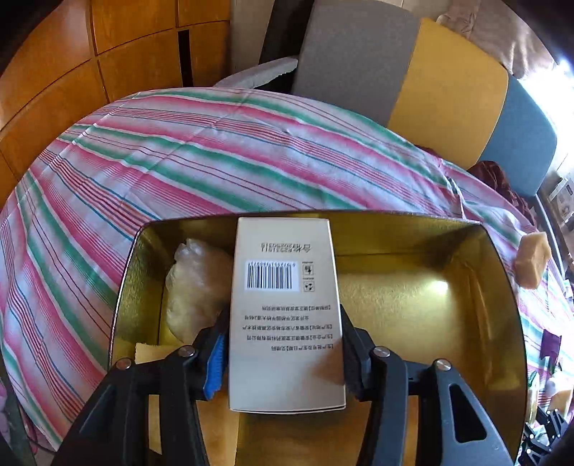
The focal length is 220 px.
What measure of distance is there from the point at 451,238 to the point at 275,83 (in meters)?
0.855

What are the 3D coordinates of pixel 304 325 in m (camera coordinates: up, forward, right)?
(-0.033, 0.091, 0.010)

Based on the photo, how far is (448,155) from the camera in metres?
0.578

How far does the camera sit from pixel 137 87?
0.515 meters

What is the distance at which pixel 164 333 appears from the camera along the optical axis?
0.126m

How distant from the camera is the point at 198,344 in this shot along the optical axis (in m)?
0.079

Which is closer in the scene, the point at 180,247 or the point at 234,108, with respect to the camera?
the point at 180,247

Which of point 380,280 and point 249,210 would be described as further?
point 249,210

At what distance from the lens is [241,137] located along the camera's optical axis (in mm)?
244

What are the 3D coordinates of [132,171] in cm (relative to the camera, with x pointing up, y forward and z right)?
(9.4, 21.0, -18.1)

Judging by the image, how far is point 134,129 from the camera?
0.262 metres

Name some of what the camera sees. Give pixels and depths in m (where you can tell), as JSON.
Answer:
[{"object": "yellow cake block", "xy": [530, 259]}, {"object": "gold-lined box", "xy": [502, 286]}, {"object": "striped tablecloth", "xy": [179, 161], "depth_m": 0.218}, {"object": "beige carton", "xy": [285, 315], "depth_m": 0.093}, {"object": "clear-wrapped pale bun", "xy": [195, 286]}]

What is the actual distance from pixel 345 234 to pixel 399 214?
0.130 feet

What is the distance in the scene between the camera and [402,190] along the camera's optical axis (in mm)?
220

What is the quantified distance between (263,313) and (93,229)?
21.0 centimetres

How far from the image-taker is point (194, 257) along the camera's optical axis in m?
0.121

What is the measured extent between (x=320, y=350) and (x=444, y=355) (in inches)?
5.26

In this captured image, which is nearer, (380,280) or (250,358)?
(250,358)
